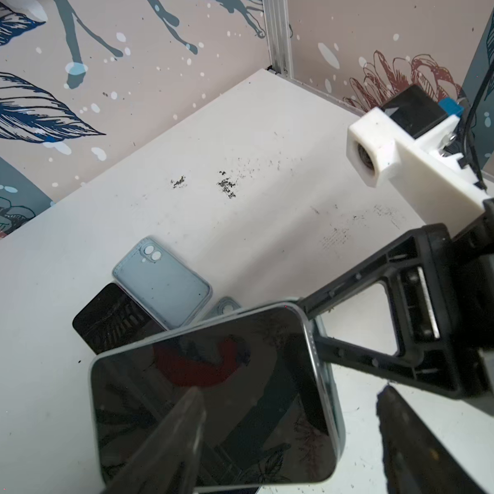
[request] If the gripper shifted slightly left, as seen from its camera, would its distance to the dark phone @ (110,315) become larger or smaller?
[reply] Smaller.
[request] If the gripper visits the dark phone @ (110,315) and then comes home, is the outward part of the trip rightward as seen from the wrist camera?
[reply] No.
